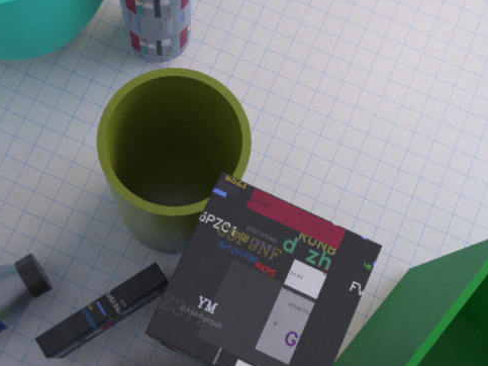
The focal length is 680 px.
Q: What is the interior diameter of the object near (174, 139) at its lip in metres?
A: approximately 0.08 m
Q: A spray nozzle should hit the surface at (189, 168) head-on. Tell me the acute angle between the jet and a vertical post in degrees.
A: approximately 0°
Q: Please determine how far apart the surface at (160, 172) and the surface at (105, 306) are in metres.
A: approximately 0.12 m
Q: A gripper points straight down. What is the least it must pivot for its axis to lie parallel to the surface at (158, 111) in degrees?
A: approximately 0°
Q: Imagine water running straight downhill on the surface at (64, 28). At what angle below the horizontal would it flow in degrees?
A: approximately 79°
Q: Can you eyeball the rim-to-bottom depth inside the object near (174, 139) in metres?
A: approximately 0.14 m
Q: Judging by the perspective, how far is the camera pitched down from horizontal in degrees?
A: approximately 75°
